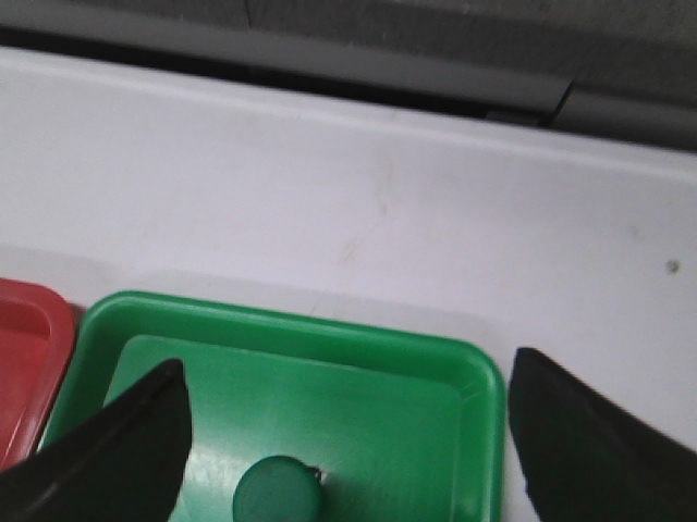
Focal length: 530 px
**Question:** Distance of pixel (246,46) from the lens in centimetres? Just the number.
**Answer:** 38.9

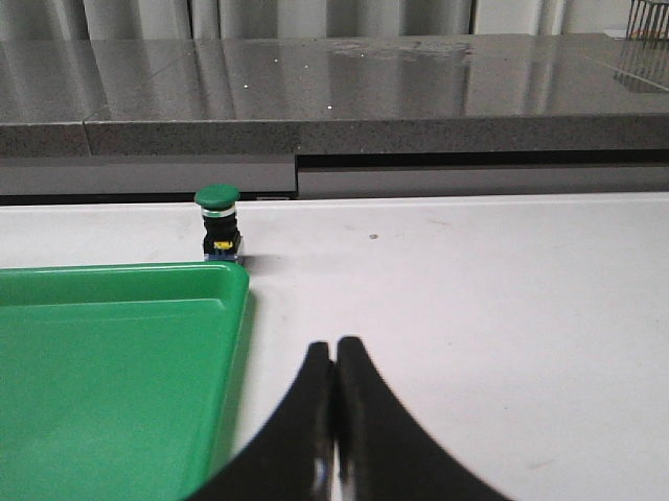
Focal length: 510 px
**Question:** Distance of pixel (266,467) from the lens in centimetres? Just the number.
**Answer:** 6.8

